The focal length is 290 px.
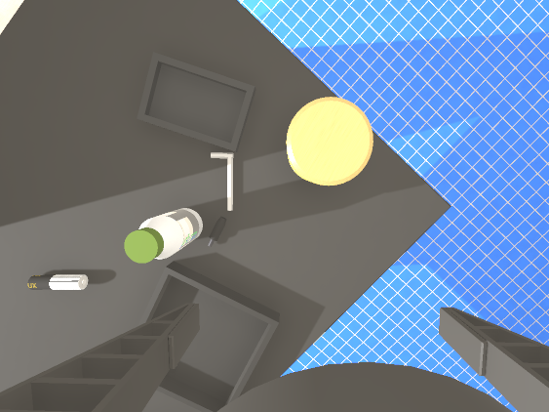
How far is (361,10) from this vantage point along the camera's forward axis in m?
1.164

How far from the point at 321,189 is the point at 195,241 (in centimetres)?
17.2

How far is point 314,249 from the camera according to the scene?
0.371m

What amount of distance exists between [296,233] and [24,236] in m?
0.351

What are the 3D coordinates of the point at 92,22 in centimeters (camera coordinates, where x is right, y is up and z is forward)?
(-21.1, 21.2, 35.6)

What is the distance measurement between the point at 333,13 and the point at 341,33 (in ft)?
0.267

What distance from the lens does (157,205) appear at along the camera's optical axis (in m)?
0.375

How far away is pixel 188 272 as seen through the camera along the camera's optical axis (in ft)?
1.213

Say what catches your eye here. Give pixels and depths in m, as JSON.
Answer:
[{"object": "battery", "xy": [58, 282], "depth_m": 0.374}, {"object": "can", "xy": [329, 141], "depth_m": 0.248}, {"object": "hex key", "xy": [229, 175], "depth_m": 0.360}, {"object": "bottle", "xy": [163, 235], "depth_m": 0.278}]

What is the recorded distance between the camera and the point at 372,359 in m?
1.314

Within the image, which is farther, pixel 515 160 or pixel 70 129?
pixel 515 160

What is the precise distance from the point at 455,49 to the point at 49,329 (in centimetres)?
149.0

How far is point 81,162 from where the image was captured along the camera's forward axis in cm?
37.4

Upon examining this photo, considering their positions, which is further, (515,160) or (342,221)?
(515,160)

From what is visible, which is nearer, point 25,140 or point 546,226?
point 25,140

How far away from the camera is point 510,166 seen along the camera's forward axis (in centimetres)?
119.4

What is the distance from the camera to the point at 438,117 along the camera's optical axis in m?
1.189

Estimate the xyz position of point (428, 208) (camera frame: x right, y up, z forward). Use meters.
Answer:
(0.190, -0.004, 0.358)
